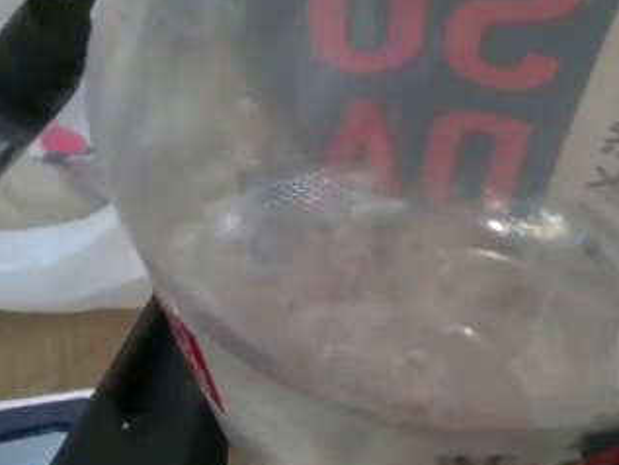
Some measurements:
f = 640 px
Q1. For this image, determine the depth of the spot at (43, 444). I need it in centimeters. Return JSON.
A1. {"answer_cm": 22.6}

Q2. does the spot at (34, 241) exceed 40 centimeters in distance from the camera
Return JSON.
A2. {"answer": false}

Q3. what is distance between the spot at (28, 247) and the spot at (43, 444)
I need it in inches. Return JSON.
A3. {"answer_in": 3.1}

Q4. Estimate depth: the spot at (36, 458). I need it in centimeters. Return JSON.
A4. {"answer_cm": 22.3}

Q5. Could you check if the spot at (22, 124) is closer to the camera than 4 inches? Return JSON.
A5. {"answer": false}

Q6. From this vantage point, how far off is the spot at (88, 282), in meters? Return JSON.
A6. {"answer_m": 0.278}

